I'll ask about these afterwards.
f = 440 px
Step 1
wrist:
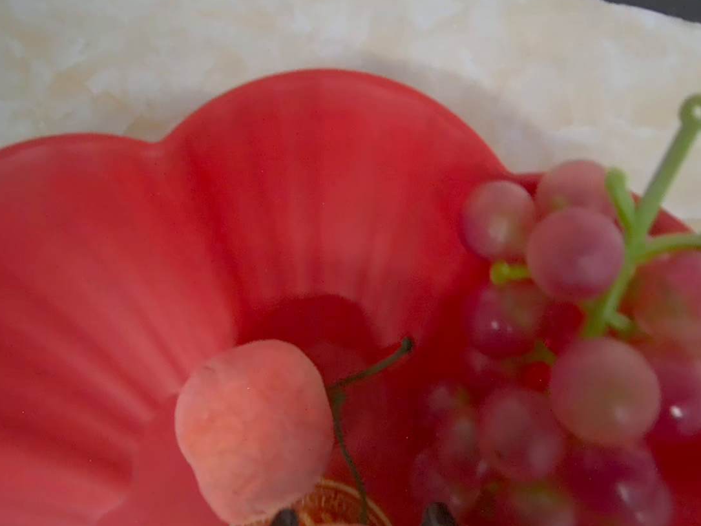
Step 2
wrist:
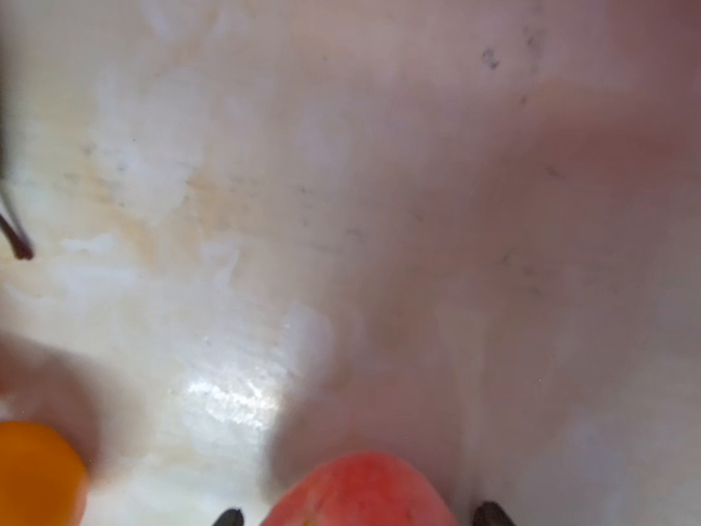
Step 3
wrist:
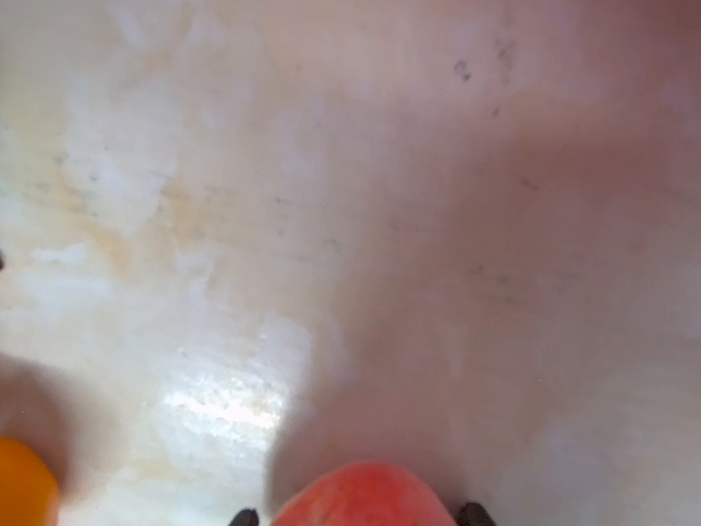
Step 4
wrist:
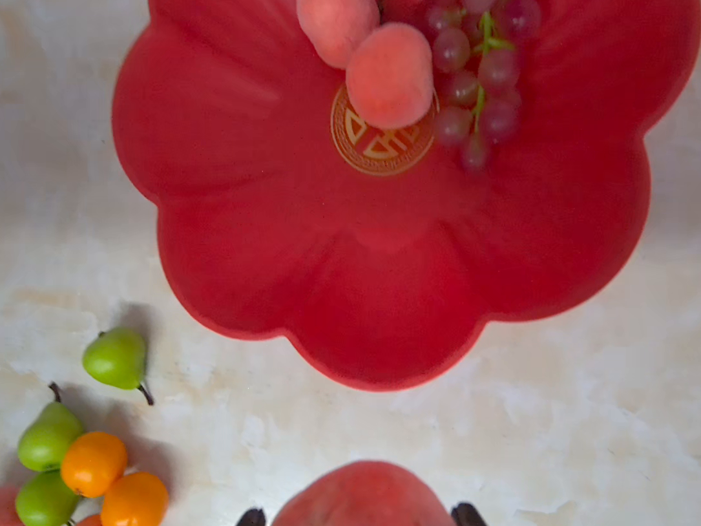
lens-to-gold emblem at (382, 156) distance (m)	0.24
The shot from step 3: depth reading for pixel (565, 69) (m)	0.08
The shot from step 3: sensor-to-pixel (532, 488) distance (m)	0.09
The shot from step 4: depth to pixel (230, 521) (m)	0.24
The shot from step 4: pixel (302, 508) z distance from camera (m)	0.08
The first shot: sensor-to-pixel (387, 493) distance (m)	0.13
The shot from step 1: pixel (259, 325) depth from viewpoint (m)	0.14
